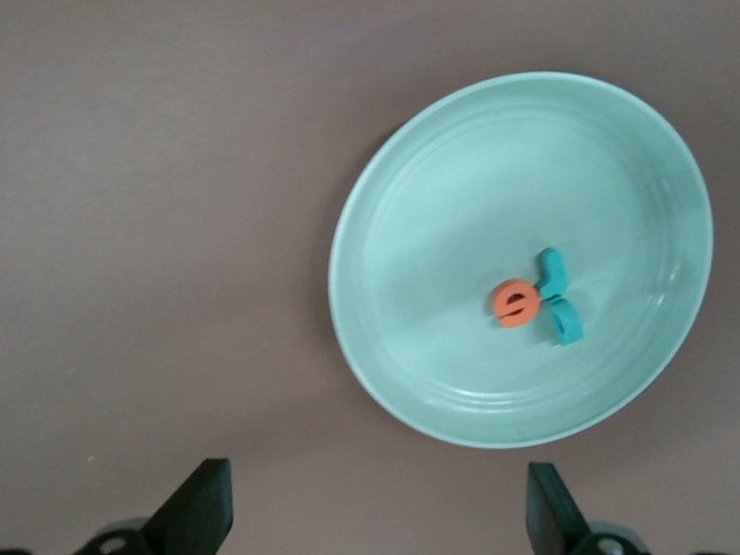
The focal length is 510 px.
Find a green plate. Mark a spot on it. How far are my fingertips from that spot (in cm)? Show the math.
Where the fingertips would meet: at (384, 473), depth ~ 16.4 cm
Green plate: at (388, 236), depth ~ 25.6 cm
Forward = object depth - fingertip depth = 25.6 - 16.4 = 9.2 cm
Right of the fingertips ~ -0.4 cm
Down from the fingertips ~ -8.7 cm
Total distance = sqrt(forward**2 + right**2 + down**2) = sqrt(9.2**2 + (-0.4)**2 + (-8.7)**2) = 12.7 cm
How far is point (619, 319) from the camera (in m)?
0.289
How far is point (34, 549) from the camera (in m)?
0.306
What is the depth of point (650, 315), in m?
0.284
